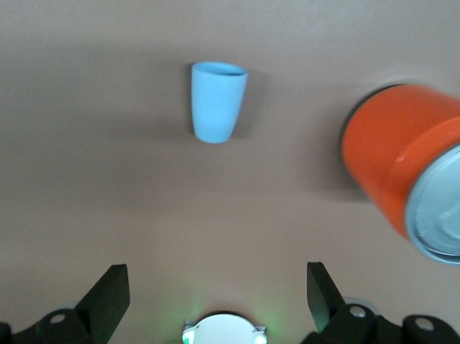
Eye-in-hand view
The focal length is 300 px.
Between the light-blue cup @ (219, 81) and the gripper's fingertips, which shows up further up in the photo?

the light-blue cup @ (219, 81)

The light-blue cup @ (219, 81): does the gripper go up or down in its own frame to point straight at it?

up

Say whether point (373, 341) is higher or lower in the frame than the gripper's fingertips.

lower

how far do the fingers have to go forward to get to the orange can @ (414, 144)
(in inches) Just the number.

7

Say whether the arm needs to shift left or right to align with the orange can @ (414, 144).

right

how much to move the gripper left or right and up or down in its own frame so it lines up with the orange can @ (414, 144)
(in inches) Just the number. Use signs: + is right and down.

(8, -2)

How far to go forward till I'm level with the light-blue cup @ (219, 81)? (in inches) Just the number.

10

